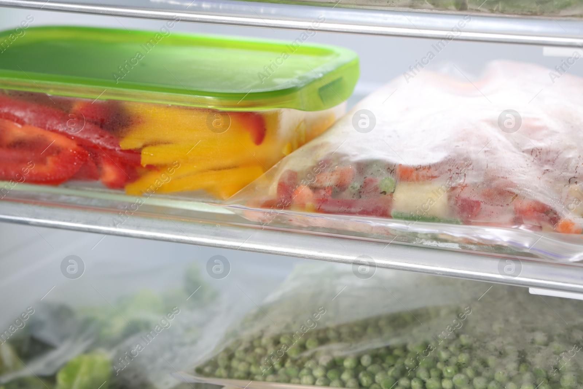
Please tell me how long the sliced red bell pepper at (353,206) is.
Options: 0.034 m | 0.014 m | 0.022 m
0.034 m
